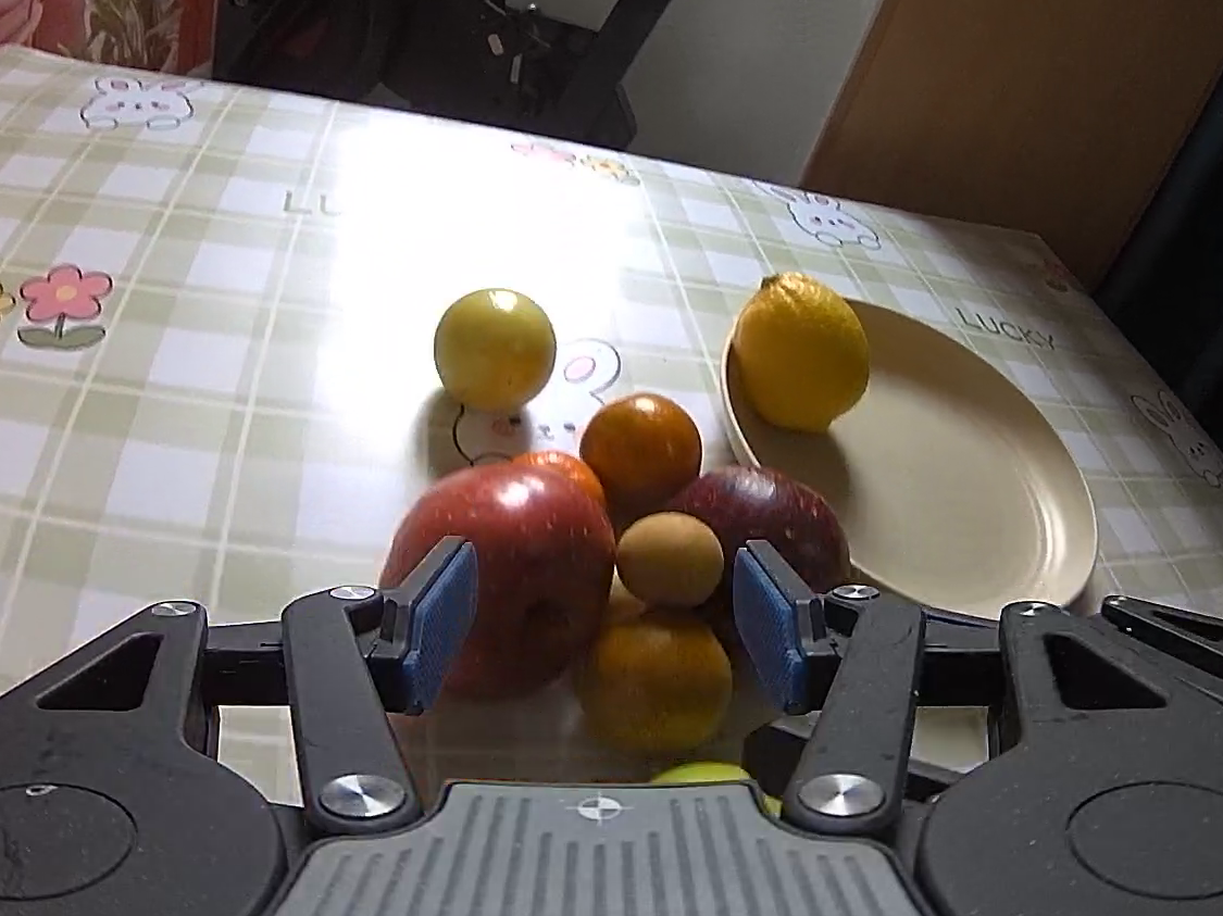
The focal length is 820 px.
If a cursor that belongs on the lemon sat on the red apple instead, which way would it be off, left or right?
left
Suppose this photo were printed on window glass so it reads correctly from indoors. Seen from indoors, is the lemon to the right or left of the red apple?
right
Which is safer from a crop that removes the top part of the photo, the lemon or the orange near (656, 679)?
the orange
If a depth cutoff kept only the closer of the orange near (656, 679) and the lemon, would the orange near (656, 679) be cut out?
no
